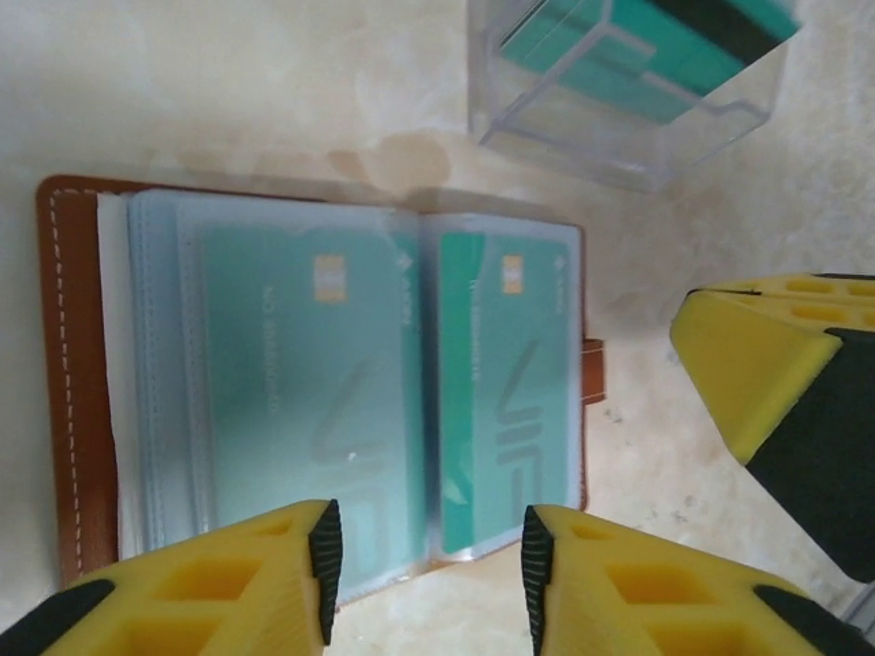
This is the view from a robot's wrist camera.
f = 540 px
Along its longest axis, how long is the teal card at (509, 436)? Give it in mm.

about 89 mm

